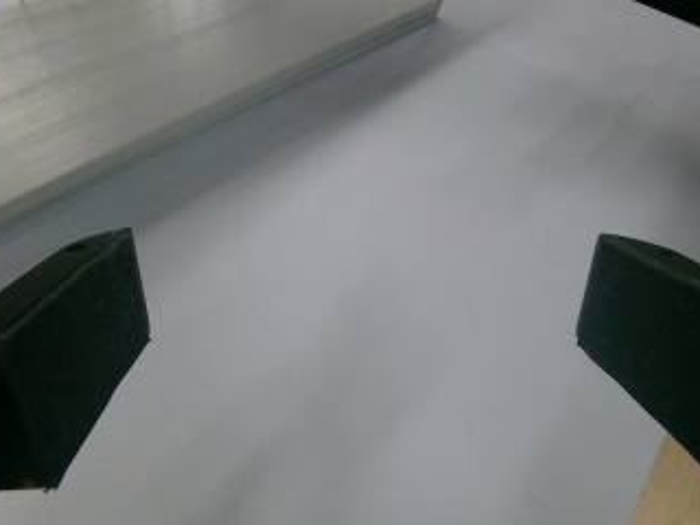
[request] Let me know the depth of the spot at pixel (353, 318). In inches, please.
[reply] 7.8 inches.
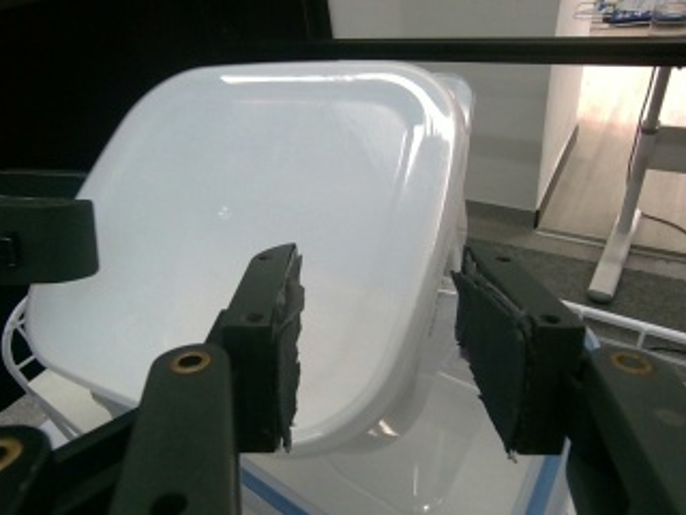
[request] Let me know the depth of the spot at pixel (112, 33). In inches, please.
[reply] 43.5 inches.
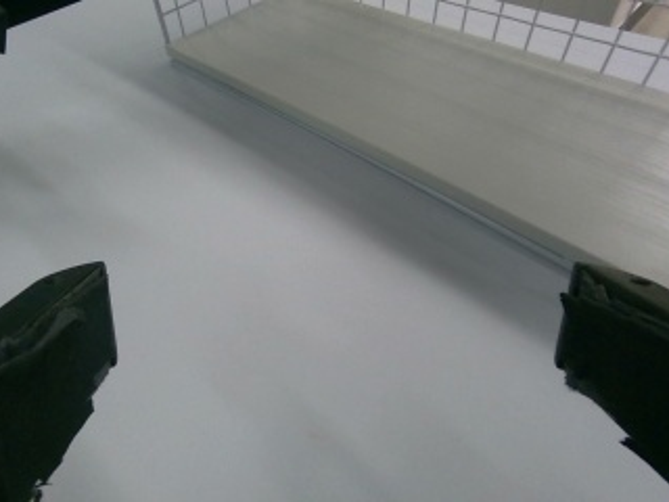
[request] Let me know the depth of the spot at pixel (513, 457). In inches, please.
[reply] 6.8 inches.
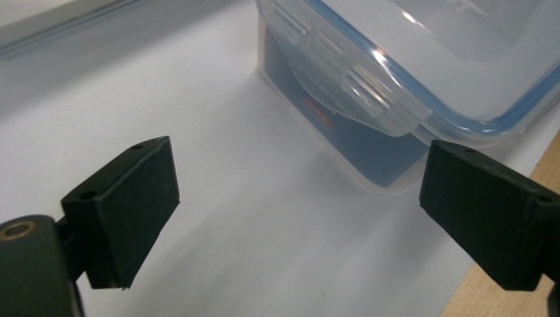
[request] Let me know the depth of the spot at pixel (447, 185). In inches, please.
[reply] 3.4 inches.
